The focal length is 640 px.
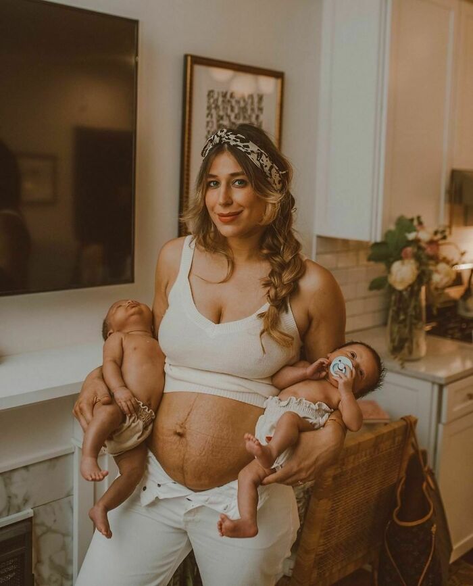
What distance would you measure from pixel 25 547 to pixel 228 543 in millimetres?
894

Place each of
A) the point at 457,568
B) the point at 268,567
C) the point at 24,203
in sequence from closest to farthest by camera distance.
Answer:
the point at 268,567, the point at 24,203, the point at 457,568

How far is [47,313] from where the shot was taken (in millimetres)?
2189

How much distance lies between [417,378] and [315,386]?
1.35 metres

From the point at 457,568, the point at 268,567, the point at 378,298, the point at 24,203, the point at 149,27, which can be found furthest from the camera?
the point at 378,298

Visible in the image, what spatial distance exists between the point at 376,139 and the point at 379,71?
29cm

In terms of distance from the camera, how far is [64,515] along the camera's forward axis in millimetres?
2172

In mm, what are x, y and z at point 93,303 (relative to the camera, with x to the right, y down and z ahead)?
(-517, 39, 2303)

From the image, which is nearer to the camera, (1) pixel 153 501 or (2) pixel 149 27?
(1) pixel 153 501

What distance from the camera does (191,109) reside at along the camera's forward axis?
2.45m

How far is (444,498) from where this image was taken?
2803mm

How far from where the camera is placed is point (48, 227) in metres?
2.01

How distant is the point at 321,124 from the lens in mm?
2992

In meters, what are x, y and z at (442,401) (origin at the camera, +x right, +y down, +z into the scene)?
(0.88, 0.46, 2.70)

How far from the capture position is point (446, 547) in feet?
8.40

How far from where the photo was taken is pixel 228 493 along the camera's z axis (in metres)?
1.48

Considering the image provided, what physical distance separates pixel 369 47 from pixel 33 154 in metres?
1.60

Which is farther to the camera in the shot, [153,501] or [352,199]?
[352,199]

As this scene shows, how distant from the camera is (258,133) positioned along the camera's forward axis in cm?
156

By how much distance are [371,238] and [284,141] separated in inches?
23.0

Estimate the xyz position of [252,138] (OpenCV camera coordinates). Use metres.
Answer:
(0.04, -0.37, 1.53)

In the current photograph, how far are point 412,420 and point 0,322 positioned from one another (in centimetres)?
159

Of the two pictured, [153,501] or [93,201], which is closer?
[153,501]
